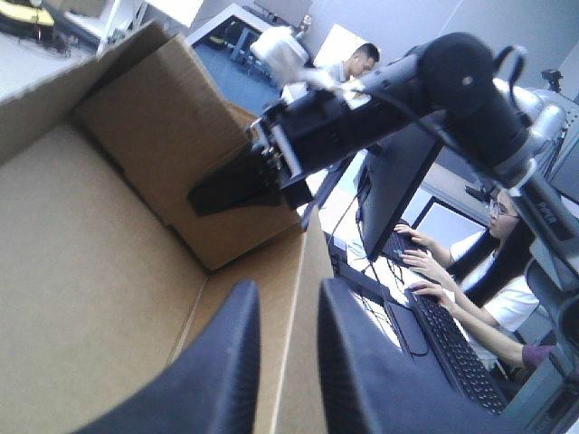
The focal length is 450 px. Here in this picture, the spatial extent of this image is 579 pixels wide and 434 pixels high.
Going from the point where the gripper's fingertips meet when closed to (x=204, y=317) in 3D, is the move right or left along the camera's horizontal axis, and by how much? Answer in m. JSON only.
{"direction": "left", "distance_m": 0.058}

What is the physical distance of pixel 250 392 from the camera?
9.4 centimetres

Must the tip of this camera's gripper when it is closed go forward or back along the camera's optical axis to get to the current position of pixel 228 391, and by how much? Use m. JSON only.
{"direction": "back", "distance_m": 0.051}

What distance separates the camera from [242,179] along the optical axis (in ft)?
1.119

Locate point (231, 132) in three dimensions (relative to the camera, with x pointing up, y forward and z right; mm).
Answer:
(46, 331, -41)

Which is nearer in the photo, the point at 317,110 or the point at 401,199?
the point at 317,110

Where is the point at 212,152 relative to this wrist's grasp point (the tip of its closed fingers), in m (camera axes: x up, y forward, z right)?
(0.063, 0.216, -0.057)

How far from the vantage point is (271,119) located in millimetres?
349

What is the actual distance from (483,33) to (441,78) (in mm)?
2354

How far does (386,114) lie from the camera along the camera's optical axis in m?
0.353

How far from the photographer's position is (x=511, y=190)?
0.422m

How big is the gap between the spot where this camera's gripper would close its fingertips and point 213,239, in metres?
0.256

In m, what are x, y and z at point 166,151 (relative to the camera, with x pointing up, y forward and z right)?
(0.032, 0.333, -0.089)

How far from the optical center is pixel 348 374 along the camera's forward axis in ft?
0.253

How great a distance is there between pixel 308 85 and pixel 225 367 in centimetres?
27.3

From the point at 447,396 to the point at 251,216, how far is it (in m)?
0.300

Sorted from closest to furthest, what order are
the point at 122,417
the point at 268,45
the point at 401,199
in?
the point at 122,417 < the point at 268,45 < the point at 401,199

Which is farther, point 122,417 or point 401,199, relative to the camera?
point 401,199

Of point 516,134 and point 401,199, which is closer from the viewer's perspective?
point 516,134

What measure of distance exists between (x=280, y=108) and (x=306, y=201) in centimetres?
7.7

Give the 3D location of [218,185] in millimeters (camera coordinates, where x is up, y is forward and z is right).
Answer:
(7, 342, -52)

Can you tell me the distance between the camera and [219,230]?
0.366 m

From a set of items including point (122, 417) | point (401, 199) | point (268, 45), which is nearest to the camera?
point (122, 417)

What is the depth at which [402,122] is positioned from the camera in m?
0.360

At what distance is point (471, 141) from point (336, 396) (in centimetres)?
34.4

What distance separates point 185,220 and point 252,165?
7.3 cm

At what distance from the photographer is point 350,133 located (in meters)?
0.352
